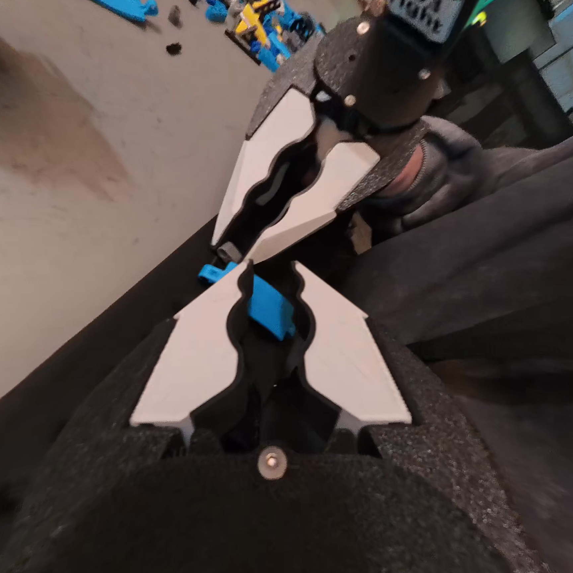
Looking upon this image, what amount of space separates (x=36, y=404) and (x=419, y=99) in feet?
0.74

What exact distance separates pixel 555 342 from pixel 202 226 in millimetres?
192

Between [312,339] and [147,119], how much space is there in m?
0.20

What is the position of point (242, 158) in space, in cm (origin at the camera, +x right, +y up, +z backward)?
(-2.6, 7.4, -15.4)

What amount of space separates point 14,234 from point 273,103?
14.8cm

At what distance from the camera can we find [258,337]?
165mm

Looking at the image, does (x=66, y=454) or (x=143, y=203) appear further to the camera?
(x=143, y=203)

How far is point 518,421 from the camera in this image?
5.08 inches

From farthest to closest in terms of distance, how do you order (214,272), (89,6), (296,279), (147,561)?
1. (89,6)
2. (214,272)
3. (296,279)
4. (147,561)

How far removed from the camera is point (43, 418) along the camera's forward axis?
0.09 m

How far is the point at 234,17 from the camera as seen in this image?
0.32m

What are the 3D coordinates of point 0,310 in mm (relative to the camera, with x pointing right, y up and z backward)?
(-120, -10, -108)

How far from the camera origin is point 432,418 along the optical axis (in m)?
0.06

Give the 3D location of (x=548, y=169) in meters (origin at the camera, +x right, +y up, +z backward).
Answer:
(0.176, 0.079, -0.189)

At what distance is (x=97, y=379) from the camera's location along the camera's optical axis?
0.11 metres

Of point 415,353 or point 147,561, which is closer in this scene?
point 147,561

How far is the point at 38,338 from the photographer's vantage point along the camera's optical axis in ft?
0.37

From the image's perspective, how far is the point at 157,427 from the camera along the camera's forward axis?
6.0 cm

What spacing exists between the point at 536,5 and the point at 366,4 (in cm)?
542.6

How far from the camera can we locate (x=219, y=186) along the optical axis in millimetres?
213

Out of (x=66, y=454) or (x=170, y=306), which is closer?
(x=66, y=454)

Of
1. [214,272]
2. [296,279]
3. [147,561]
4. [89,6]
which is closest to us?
[147,561]

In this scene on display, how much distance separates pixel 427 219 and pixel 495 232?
0.10 meters
